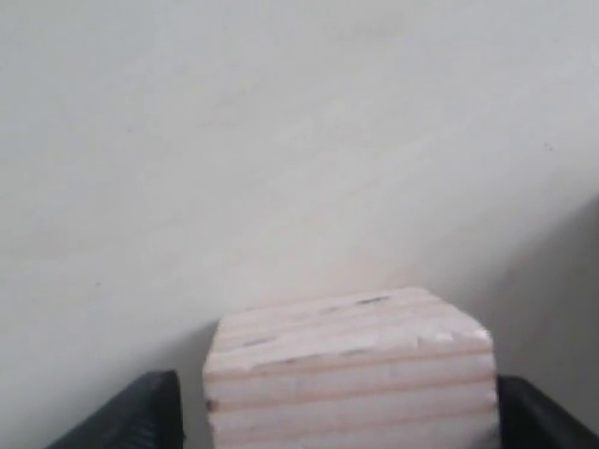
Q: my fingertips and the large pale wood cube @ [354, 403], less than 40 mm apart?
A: Yes.
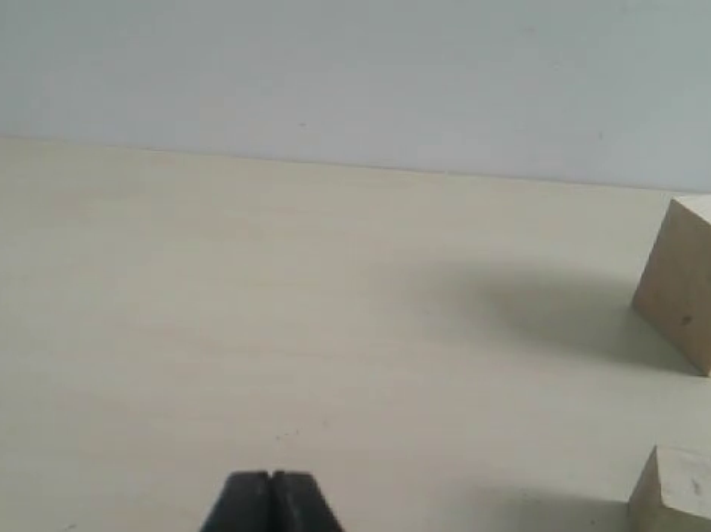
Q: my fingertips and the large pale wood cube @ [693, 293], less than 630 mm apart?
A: Yes.
